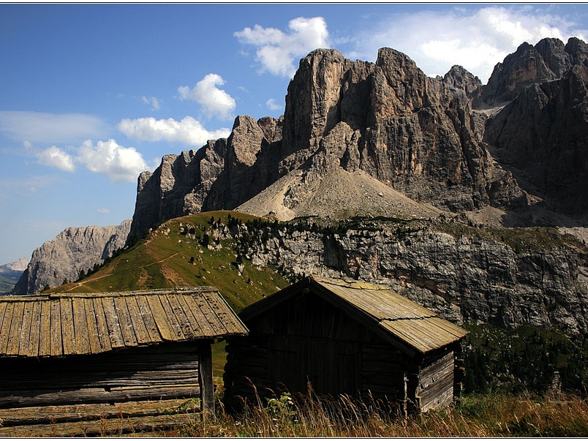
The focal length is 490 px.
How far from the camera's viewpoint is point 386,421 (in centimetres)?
1329

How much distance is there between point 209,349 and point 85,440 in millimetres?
4759

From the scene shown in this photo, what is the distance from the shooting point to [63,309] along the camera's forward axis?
14.2 meters

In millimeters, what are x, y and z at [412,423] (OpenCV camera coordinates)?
(2544, 4392, 10640)

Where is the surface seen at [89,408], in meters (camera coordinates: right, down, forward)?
(-5.58, 5.14, 13.23)

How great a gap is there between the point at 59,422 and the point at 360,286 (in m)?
11.8

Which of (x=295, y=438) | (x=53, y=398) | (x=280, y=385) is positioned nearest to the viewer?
(x=295, y=438)

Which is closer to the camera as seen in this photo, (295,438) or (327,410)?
(295,438)

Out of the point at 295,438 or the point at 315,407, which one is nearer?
the point at 295,438

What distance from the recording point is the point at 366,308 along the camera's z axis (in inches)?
623

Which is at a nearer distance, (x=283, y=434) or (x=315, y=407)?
(x=283, y=434)

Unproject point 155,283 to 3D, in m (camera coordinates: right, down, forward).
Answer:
(-22.06, 10.06, 77.43)

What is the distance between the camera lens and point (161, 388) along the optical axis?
45.9 ft

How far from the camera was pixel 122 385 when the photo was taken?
13599 mm

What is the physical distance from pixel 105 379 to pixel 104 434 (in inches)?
60.5

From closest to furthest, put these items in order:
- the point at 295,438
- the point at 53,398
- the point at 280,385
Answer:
the point at 295,438
the point at 53,398
the point at 280,385

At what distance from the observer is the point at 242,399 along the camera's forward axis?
16.2m

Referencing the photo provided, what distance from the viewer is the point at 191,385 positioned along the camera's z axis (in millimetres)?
14381

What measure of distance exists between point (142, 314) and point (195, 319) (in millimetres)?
1601

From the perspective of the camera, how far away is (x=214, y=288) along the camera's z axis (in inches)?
663

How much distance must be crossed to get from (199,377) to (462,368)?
10816 millimetres

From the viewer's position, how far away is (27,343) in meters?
12.7

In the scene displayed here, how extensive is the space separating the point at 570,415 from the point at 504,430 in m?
1.30
